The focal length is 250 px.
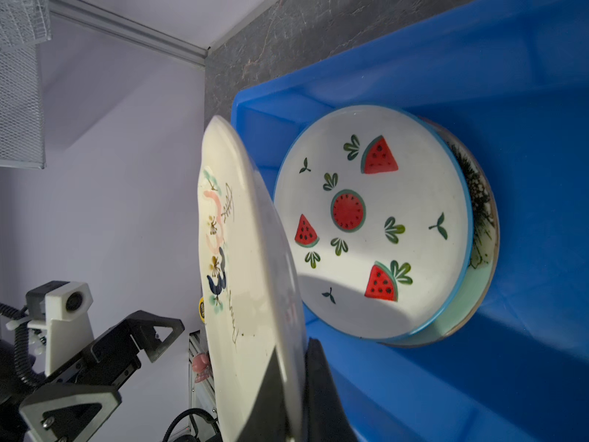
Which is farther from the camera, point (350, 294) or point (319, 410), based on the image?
point (350, 294)

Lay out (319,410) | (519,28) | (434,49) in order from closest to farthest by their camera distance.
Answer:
(319,410) < (519,28) < (434,49)

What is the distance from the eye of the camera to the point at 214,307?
6.10 inches

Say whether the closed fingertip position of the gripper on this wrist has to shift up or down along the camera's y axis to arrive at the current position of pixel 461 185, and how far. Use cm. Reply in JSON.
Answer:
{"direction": "up", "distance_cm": 7.0}

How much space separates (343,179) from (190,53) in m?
0.59

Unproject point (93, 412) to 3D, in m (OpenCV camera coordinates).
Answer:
(-0.196, 0.174, 0.248)

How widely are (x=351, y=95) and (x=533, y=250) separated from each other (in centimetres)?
16.5

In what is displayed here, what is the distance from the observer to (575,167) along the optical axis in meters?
0.15

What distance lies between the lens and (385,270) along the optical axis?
0.22 meters

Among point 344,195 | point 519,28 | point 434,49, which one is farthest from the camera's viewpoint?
point 344,195

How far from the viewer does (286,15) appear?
13.92 inches

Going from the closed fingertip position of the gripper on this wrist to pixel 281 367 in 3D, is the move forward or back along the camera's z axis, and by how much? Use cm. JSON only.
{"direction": "back", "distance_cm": 2.0}

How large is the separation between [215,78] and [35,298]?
48.6 centimetres

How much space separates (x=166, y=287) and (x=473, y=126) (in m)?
0.72

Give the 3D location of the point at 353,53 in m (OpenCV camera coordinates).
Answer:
(0.038, -0.100, 0.155)

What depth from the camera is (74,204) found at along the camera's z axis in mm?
528

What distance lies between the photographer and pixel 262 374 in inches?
3.45

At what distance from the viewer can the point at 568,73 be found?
5.29 inches

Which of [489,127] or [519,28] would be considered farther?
[489,127]

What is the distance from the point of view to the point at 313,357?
82mm

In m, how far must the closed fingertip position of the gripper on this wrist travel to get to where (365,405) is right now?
0.14

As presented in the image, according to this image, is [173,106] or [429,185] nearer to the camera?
[429,185]

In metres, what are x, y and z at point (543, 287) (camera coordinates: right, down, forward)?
(0.162, 0.041, 0.162)

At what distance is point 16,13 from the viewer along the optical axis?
0.28 m

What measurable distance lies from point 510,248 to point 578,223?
3.6 centimetres

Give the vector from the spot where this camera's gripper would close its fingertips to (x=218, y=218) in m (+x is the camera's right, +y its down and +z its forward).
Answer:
(-0.039, -0.049, 0.036)

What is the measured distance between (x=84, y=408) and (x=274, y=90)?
339 mm
